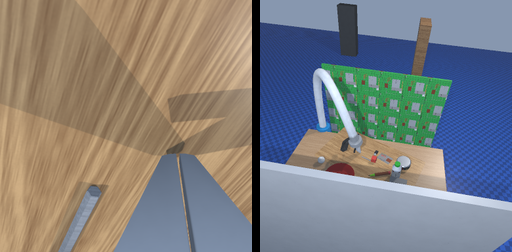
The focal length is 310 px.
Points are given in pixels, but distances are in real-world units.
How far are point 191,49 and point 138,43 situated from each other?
1.3 centimetres

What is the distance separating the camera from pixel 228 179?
0.376 ft

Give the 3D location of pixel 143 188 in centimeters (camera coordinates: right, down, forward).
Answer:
(0.6, 2.3, 11.3)

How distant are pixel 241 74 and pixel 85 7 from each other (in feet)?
0.141

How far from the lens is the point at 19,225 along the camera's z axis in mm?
123

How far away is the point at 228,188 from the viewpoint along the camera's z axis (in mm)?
119

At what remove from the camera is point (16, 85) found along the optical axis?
7.7 cm

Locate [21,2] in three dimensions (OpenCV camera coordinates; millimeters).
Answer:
(-21, -24, 63)

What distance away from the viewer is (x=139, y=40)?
0.233ft

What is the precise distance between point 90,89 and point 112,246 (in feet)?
0.298

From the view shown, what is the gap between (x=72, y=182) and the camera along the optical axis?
0.349 ft

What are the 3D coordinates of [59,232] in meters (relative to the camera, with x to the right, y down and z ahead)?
(-0.027, 0.044, 0.130)

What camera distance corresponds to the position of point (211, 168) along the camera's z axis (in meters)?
0.108

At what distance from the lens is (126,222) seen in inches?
5.08

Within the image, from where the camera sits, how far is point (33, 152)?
94mm
